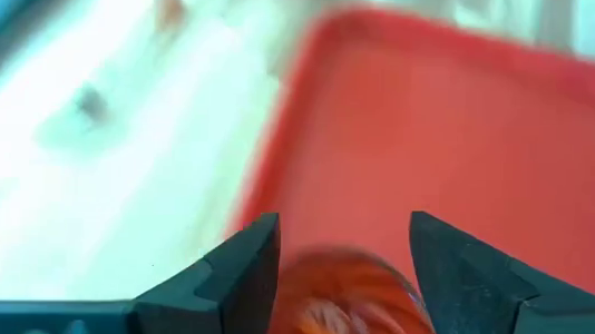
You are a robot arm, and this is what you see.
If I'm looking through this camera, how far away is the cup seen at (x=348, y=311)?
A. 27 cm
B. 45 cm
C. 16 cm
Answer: A.
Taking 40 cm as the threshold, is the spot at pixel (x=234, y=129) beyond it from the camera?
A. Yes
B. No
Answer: B.
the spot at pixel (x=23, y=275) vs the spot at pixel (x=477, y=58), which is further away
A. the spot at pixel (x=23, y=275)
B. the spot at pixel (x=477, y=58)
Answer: B.
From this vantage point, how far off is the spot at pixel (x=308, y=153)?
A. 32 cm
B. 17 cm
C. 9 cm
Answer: A.
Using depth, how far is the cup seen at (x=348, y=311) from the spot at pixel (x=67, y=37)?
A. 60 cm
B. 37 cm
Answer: B.
